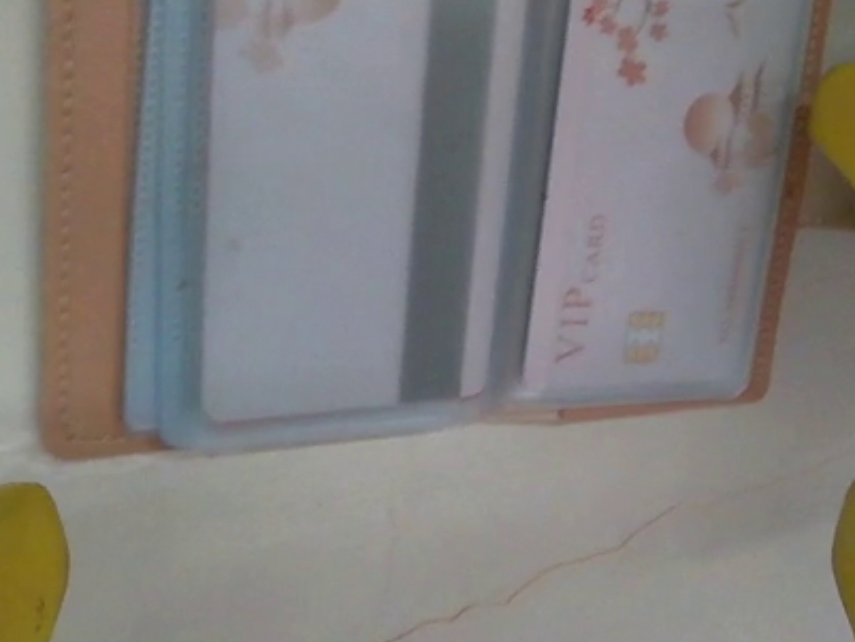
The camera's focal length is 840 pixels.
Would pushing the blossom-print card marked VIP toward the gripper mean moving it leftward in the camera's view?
Yes.
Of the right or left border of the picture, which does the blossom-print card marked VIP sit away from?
Left.
